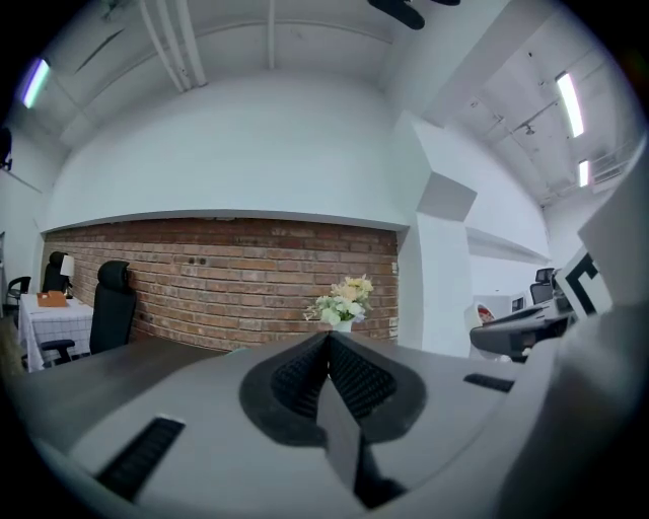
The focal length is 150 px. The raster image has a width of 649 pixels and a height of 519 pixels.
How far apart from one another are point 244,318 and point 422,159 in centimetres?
115.2

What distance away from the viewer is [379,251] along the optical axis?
0.824 m

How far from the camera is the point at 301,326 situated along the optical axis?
693 mm

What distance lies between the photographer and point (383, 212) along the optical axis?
2.337 ft

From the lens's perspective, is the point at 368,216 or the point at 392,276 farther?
the point at 392,276

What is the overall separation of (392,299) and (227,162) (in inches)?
44.37

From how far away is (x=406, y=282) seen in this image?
0.754 metres

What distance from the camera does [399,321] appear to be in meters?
0.779

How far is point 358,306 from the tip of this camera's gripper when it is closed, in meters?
0.394

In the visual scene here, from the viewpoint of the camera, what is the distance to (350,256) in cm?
78.8

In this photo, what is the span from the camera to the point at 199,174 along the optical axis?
0.571 meters

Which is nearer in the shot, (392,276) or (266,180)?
(266,180)

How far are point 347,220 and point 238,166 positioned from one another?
592mm

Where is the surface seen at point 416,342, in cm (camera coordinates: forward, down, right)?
(62.2, 39.8, 43.4)

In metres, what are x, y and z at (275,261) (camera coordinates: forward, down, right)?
(0.718, 0.006, -0.246)

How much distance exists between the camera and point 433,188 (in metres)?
0.605

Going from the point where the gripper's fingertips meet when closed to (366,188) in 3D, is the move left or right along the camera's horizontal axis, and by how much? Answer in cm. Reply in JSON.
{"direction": "right", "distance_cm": 19.6}

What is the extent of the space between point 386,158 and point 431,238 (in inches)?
21.09

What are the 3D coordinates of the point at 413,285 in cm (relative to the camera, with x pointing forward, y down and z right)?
(69.7, 12.8, 43.5)

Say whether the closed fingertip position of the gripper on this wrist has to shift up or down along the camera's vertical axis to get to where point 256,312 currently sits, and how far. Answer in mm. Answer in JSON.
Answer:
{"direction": "down", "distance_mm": 198}

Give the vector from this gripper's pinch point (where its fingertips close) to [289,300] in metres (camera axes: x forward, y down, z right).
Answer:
(0.592, 0.141, -0.182)

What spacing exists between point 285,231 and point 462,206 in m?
1.001

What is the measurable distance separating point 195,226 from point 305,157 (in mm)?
685

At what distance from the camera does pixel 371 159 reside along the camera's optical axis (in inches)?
29.66
